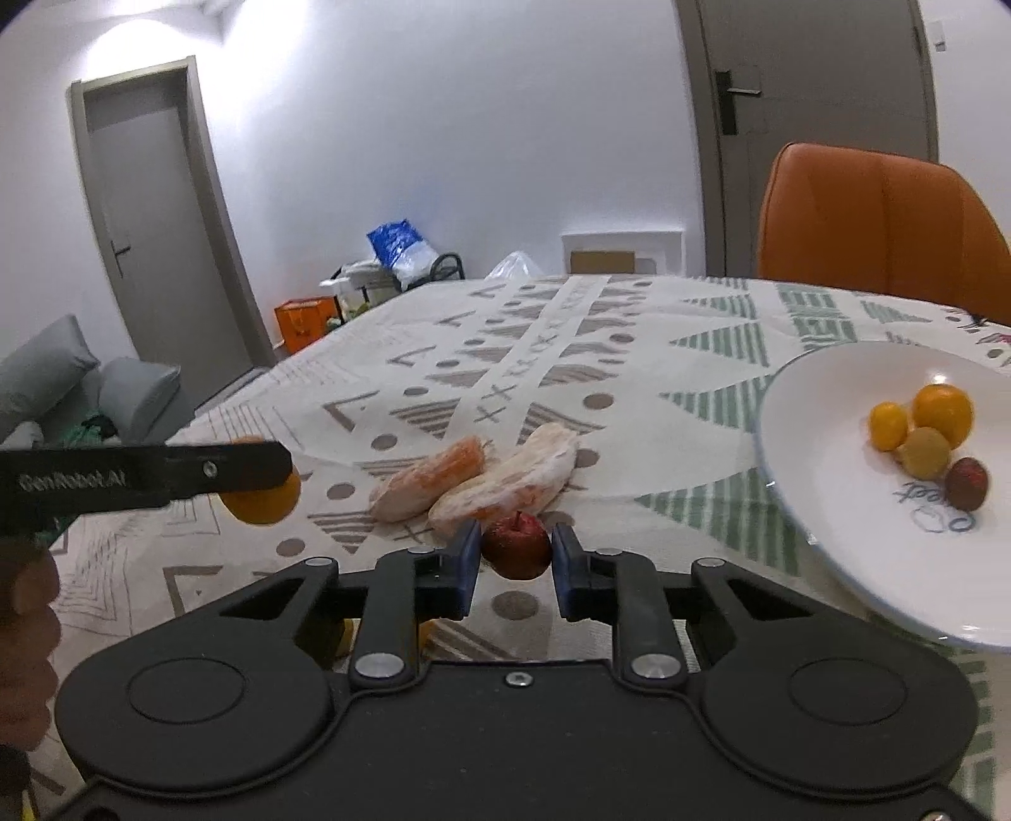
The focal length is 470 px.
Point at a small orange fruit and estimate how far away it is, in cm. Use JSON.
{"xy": [886, 423], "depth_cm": 18.4}
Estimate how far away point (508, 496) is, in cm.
20.3
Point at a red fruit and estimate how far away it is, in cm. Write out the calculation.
Location: (514, 545)
Endpoints: (493, 566), (543, 528)
Span in the image = √((543 - 493)² + (566 - 528)²) = 63 px
True span ≈ 1.7 cm
Distance from the camera = focal length · true span / span in the image = 470 · 1.7 / 63 = 12.7 cm
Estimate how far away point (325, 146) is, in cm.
185.2
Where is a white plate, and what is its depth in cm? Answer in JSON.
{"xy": [886, 537], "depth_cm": 15.1}
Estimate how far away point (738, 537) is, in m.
0.18
